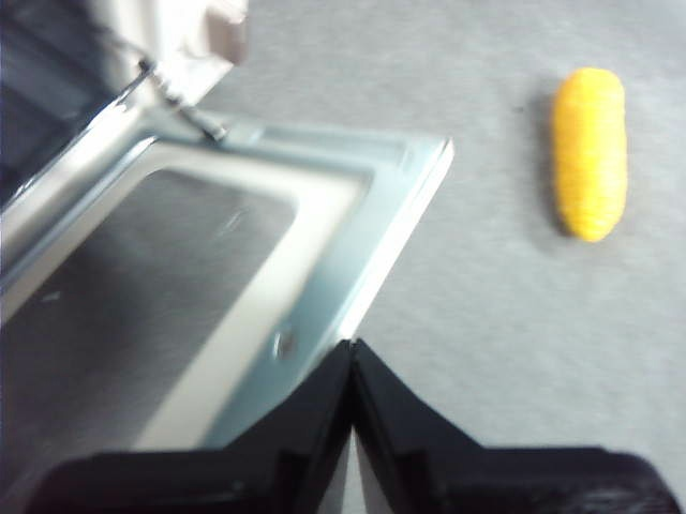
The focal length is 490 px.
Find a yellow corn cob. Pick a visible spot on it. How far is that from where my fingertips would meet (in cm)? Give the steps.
Where the fingertips would meet: pixel (354, 374), depth ≈ 12.3 cm
Yellow corn cob: pixel (587, 151), depth ≈ 33.1 cm
Ahead = object depth − fingertip depth = 33.1 − 12.3 = 20.8 cm
Right of the fingertips ≈ 15.9 cm
Down from the fingertips ≈ -10.2 cm
Total distance = √(ahead² + right² + down²) = √(20.8² + 15.9² + (-10.2)²) = 28.1 cm
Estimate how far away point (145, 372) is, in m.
0.244
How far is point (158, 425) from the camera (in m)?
0.197
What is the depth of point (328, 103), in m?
0.329
